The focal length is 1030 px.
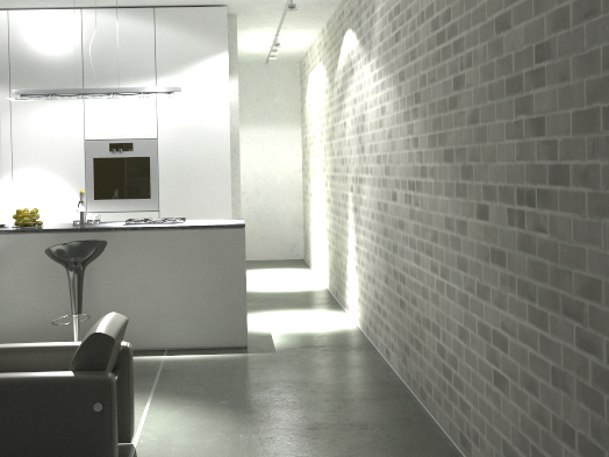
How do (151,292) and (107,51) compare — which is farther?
(107,51)

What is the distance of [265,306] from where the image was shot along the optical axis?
34.7ft

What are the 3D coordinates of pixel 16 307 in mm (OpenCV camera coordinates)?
(-2248, 617, 7995)

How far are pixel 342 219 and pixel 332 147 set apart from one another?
107 centimetres

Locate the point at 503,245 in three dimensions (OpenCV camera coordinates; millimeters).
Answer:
(815, 70, 4266)

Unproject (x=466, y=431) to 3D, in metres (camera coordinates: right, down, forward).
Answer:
(0.78, 0.98, 5.06)

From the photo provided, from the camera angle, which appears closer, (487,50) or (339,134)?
(487,50)

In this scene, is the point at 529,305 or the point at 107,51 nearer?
the point at 529,305

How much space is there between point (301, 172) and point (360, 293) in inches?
271

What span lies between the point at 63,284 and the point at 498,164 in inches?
182

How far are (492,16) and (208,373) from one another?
3.71 m

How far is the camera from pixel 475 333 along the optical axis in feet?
15.8

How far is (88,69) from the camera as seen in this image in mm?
9783

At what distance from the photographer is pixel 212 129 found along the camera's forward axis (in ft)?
32.5

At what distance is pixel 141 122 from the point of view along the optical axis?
9.85 meters

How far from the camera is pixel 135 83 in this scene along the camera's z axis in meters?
9.83

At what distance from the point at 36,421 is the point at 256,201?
37.1ft

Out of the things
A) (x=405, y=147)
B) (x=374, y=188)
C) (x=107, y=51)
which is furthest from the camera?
(x=107, y=51)

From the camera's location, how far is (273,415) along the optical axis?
5957mm

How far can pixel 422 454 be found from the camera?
5144 mm

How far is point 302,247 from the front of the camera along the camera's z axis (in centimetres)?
1577

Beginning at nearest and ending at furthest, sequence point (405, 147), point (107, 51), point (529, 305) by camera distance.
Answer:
point (529, 305)
point (405, 147)
point (107, 51)

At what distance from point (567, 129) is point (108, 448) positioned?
2382mm
